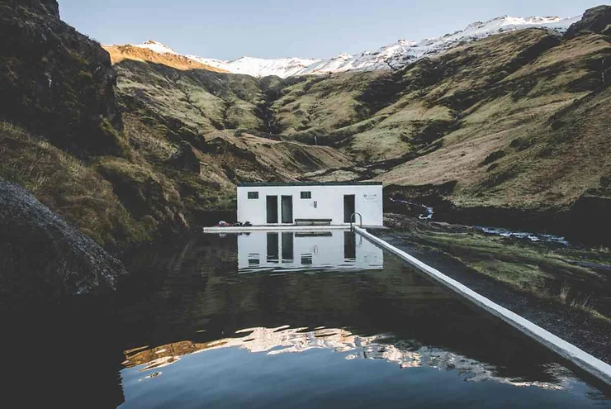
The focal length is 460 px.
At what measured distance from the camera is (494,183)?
2335 inches

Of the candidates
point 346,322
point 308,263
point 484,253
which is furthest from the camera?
point 484,253

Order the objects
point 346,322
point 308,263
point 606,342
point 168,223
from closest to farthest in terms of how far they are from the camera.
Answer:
point 606,342 → point 346,322 → point 308,263 → point 168,223

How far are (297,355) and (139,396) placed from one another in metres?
2.86

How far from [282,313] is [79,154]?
77.5 feet

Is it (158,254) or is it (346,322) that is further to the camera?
(158,254)

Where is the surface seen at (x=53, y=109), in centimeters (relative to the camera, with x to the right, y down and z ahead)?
(-1607, -605, 2934)

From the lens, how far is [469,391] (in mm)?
6887

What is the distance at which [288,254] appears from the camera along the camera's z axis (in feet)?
73.0

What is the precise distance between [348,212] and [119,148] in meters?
19.9

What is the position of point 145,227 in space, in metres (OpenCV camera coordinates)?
(-9.53, 1.38, 27.48)

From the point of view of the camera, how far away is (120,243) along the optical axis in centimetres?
2266

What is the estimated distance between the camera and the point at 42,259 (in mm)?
12195

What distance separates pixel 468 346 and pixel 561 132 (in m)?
61.1

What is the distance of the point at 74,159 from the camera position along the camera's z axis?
27250 millimetres

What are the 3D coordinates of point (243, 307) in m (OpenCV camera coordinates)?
(-1.60, 2.69, 11.99)

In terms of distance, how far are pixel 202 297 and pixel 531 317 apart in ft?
28.1

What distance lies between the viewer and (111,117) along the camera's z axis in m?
38.3

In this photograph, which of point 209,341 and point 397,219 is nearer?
point 209,341

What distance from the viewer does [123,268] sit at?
16.6 m

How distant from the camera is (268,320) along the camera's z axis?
10828mm

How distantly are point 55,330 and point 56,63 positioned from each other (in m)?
27.8

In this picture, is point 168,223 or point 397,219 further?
point 397,219
